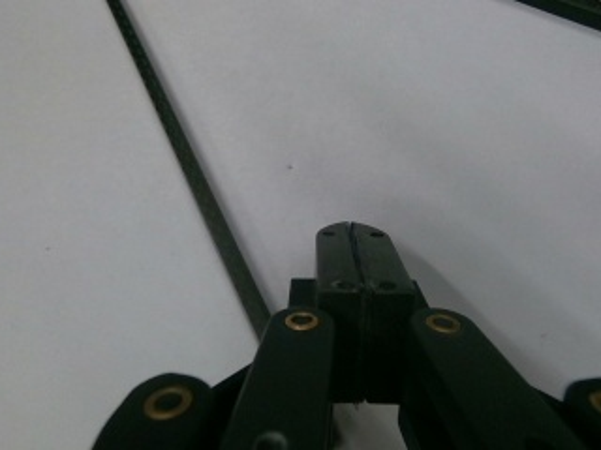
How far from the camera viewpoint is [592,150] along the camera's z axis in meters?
0.111

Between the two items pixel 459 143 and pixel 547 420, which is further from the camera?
pixel 459 143

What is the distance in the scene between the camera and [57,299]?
0.117 meters

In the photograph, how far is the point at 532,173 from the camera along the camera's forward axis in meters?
0.111

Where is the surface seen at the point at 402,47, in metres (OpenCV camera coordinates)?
(0.033, -0.056, 0.129)

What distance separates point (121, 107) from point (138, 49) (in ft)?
0.076

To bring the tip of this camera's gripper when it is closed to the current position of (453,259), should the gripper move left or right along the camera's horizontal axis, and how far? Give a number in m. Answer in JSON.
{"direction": "right", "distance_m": 0.029}

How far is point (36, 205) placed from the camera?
12.8cm

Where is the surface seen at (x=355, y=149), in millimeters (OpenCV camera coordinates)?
(16, -22, 120)

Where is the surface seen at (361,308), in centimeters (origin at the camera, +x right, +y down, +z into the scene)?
(1.1, 1.5, 7.2)

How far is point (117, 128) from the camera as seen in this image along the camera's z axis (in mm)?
133

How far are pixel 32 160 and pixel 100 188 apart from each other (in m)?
0.028

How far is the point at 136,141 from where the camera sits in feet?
0.428

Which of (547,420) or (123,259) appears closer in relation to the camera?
(547,420)

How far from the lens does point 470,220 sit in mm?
109

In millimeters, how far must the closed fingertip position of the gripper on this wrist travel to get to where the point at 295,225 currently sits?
14

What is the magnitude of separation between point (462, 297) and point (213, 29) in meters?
0.118

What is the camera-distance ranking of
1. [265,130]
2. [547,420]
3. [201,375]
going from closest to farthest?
[547,420], [201,375], [265,130]

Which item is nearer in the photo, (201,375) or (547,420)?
(547,420)

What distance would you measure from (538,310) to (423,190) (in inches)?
1.65

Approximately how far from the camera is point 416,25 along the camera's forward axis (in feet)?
0.428

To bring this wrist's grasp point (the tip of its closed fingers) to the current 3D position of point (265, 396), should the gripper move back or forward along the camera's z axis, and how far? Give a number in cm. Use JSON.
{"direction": "back", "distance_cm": 6.0}

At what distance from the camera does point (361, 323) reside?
0.237 feet

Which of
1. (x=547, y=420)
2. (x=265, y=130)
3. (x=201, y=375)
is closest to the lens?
(x=547, y=420)

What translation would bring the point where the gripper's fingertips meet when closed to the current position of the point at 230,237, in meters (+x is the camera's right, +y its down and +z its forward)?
(-0.031, -0.003, 0.004)

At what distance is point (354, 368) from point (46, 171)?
11.6cm

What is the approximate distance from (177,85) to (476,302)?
0.113 metres
